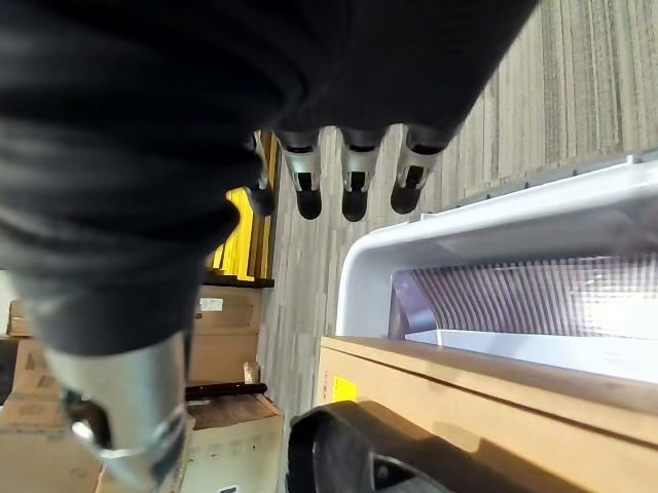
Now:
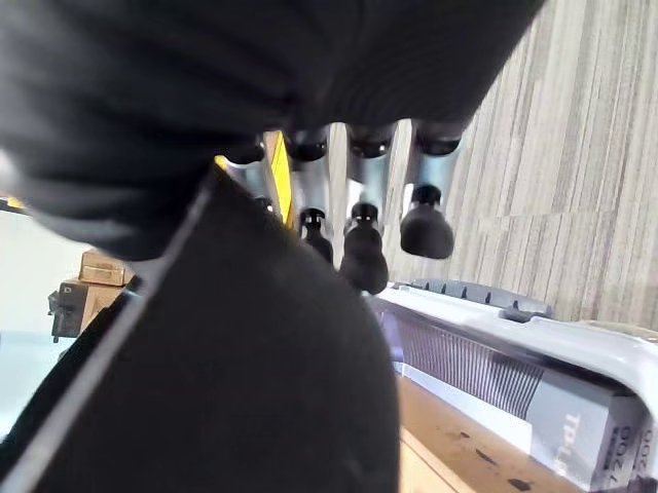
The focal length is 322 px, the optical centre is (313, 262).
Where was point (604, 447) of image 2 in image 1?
out of view
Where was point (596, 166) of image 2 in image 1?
[587, 103]
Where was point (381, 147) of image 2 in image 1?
on the gripper
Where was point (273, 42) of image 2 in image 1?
on the gripper
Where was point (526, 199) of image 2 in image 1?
[514, 156]
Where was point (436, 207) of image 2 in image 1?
moved
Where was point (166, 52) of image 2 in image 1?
on the gripper
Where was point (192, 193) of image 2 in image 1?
moved
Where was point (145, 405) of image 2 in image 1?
on the gripper
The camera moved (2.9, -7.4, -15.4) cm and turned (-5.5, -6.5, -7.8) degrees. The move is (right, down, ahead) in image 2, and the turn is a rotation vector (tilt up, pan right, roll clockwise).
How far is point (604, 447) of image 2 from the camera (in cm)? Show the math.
In image 1: out of view, so can't triangulate
Depth by eye ≈ 20.8 cm
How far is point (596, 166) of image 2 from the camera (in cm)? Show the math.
In image 1: (587, 103)
Lens distortion: small
With the camera's turn undone = (587, 103) rotated by (5.5, 6.5, 7.8) degrees = (701, 89)
Parallax in x = 701 - 596 = 105 px
Pixels from centre = 701 - 313 = 388 px
Depth = (focal length * move right - pixels from centre * move ahead) / parallax = (322 * 2.9 - 388 * (-15.4)) / 105 = (933.8 - (-5975.2)) / 105 = 6909 / 105 = 65.8 cm
